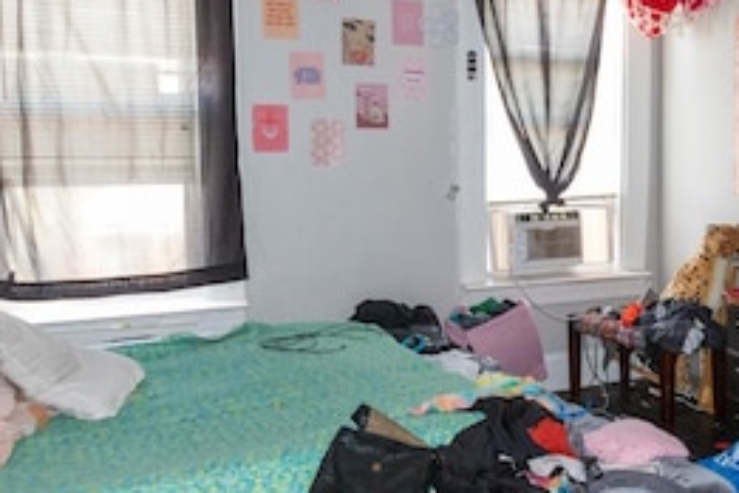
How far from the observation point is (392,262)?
4153 mm

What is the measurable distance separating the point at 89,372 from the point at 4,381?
20 cm

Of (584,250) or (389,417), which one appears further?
(584,250)

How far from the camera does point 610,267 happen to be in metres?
4.56

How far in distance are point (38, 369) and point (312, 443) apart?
2.78ft

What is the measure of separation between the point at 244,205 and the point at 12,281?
36.3 inches

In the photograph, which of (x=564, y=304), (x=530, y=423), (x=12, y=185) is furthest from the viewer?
(x=564, y=304)

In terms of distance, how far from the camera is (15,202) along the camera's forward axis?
12.1 ft

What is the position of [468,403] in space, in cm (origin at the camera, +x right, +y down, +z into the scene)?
(30, 45, 241)

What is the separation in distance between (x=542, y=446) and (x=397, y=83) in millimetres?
2329

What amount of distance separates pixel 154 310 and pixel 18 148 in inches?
32.9

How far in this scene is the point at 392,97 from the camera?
4.07 metres

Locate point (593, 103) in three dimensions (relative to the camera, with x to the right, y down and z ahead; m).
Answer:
(1.21, -0.77, 4.28)

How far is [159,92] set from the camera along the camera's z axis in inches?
149

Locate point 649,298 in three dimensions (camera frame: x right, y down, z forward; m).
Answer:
(1.46, 0.28, 4.11)

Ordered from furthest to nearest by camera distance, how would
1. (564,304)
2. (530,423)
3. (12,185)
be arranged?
(564,304) > (12,185) > (530,423)

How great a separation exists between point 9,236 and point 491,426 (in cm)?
231

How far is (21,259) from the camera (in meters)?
3.71

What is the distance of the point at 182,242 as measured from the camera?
3872mm

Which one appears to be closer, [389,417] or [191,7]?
[389,417]

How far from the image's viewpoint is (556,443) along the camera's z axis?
2.20m

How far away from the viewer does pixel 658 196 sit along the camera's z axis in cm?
453

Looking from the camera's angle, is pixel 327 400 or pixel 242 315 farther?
pixel 242 315
